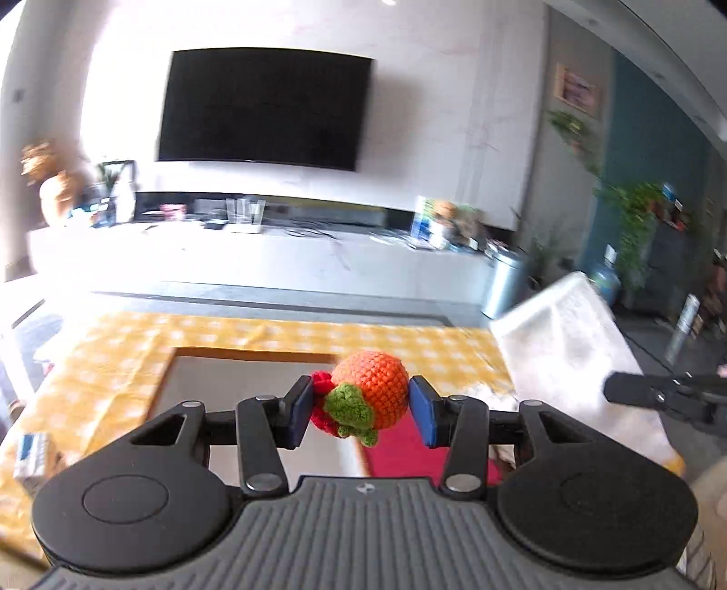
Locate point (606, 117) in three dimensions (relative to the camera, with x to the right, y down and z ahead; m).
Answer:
(1.909, -1.463, 1.857)

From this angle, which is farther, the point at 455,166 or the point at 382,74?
the point at 455,166

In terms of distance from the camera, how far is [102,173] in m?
1.432

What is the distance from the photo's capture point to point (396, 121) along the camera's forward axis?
175.2 centimetres

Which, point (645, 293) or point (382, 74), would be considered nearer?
point (382, 74)

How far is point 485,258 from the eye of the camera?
6.370 feet

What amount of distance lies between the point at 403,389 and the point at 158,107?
2156 millimetres

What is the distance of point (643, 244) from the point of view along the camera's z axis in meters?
2.084

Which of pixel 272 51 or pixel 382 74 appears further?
pixel 382 74

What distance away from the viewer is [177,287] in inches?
64.84

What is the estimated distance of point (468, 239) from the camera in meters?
2.010

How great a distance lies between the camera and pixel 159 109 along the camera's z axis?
1474mm

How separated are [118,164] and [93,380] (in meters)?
1.736

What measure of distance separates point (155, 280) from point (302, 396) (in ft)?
6.352

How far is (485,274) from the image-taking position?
1.988 meters

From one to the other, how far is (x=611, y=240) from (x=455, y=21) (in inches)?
83.00

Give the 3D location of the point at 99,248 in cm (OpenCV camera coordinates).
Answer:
(-154.3, -32.0, 151.6)

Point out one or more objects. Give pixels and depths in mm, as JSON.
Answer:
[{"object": "red box", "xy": [409, 452], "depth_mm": 280}, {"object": "orange crocheted toy", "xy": [373, 390], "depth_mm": 140}, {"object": "TV", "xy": [268, 109], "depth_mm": 1534}, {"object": "open cardboard box", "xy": [246, 377], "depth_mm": 397}]
